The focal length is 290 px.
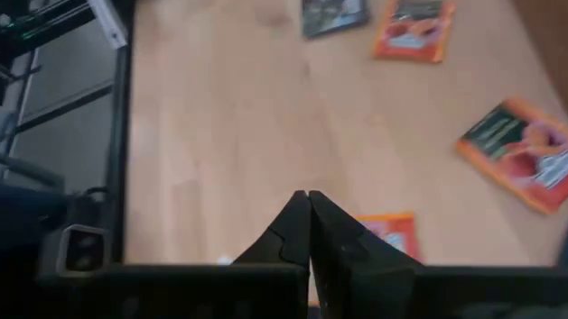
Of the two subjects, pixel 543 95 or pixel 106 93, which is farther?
pixel 106 93

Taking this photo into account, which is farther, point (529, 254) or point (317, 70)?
point (317, 70)

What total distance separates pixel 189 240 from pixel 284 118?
14.9 centimetres

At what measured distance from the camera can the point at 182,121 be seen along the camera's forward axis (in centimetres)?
33.9

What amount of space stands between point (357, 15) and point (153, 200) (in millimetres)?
293

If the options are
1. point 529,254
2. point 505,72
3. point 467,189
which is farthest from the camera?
point 505,72

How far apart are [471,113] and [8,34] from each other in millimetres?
719

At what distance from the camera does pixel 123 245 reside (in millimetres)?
294

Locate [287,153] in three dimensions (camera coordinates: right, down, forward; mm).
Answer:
(3, -6, 279)

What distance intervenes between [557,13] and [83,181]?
477mm

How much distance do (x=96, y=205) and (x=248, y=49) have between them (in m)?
0.245

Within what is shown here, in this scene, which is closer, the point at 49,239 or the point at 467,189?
the point at 467,189

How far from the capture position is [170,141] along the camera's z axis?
1.092ft

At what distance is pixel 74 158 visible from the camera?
1.213 ft

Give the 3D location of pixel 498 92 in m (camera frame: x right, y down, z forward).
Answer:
(0.177, -0.056, 0.242)

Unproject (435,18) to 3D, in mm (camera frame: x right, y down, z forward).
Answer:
(148, -138, 285)

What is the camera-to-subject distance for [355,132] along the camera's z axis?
0.267 m

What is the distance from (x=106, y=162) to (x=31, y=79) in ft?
7.446

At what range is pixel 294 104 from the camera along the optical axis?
0.299 m

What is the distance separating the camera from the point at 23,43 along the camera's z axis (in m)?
0.525

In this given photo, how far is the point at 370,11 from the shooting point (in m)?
0.317

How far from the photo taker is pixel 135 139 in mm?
352

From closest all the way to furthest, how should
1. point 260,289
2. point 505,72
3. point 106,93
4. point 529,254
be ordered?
point 260,289 < point 529,254 < point 505,72 < point 106,93
